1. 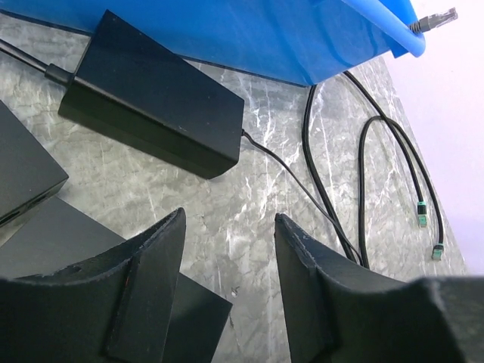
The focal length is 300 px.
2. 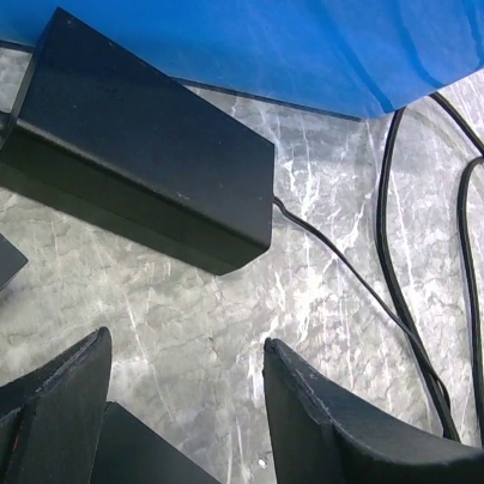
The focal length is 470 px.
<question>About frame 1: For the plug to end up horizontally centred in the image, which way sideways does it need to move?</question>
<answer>left</answer>
